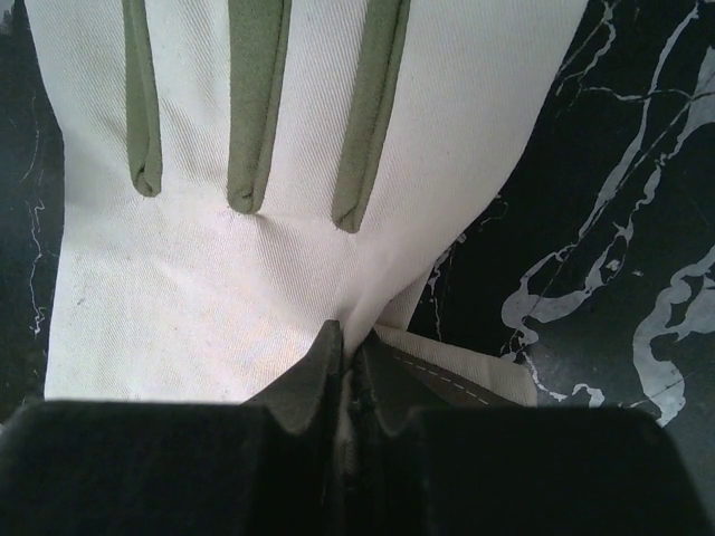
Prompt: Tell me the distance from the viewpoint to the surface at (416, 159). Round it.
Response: about 12 centimetres

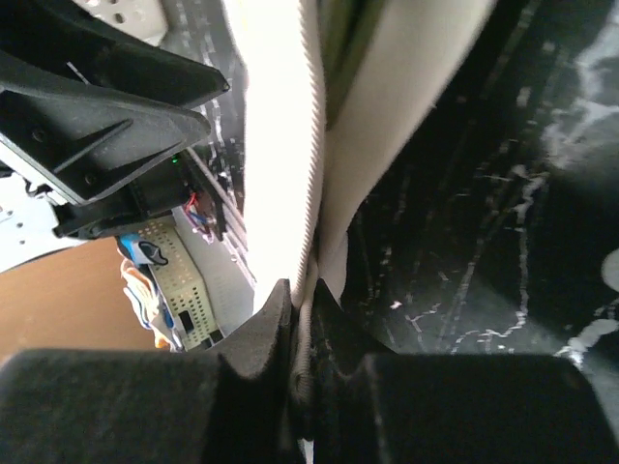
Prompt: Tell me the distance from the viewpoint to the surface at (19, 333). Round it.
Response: about 105 centimetres

